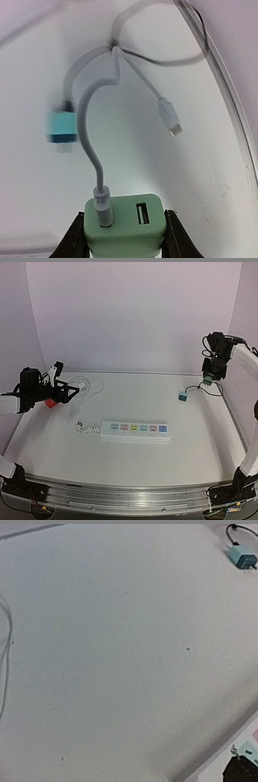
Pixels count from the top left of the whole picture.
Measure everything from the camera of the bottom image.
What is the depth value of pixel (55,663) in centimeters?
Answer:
34.4 cm
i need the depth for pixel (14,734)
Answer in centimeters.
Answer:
28.3 cm
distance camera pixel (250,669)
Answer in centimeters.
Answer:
41.5 cm
